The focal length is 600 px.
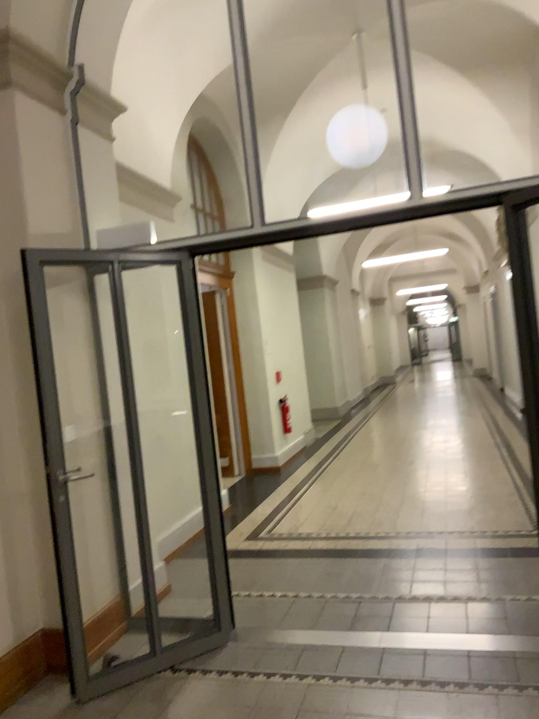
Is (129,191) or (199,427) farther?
(129,191)

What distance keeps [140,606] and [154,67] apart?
4.10m

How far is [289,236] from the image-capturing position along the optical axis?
3178 mm

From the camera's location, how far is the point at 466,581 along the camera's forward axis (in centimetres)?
365

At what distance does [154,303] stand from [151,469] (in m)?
1.34

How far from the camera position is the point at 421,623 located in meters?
3.12

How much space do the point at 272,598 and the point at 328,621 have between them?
0.49 metres

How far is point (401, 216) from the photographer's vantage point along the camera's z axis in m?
3.04

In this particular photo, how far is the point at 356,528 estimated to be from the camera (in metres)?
4.77

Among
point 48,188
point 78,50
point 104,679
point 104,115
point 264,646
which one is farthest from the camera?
point 104,115

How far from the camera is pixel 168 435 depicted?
4770 millimetres

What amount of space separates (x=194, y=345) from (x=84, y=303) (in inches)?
26.9

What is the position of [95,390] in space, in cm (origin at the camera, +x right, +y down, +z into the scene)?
(-98, 22, 341)

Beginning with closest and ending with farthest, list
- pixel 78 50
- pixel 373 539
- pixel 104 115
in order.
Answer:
pixel 78 50 < pixel 104 115 < pixel 373 539

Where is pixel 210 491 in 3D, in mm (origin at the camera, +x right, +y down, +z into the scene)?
(-312, 756, 3240)

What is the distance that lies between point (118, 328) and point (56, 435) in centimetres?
60

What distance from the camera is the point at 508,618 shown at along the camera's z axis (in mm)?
3131

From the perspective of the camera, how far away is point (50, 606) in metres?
3.11

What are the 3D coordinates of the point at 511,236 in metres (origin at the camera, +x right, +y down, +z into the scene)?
(1.09, -0.52, 2.69)

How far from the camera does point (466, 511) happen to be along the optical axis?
4.86 metres

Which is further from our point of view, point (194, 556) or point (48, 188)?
point (194, 556)

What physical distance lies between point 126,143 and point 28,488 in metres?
2.80

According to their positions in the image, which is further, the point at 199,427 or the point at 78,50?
the point at 78,50
